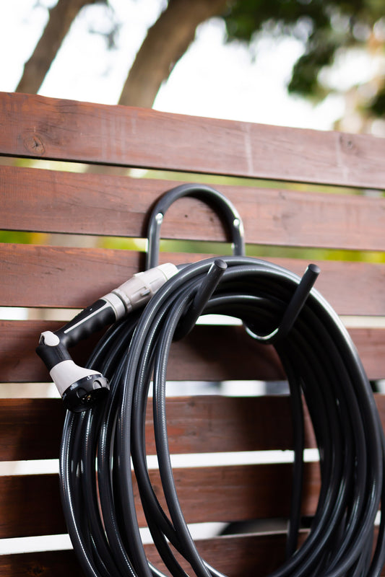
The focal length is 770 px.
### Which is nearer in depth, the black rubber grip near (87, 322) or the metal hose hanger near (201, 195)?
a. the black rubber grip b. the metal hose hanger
a. the black rubber grip

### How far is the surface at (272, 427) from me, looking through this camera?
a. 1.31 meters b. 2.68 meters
a. 1.31 meters

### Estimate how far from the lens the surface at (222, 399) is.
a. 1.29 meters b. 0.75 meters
a. 1.29 meters

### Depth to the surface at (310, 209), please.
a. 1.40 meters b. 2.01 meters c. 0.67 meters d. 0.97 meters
a. 1.40 meters

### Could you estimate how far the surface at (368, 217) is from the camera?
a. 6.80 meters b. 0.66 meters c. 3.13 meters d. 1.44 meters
d. 1.44 meters

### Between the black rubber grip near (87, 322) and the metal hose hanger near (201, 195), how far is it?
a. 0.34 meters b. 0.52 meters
a. 0.34 meters

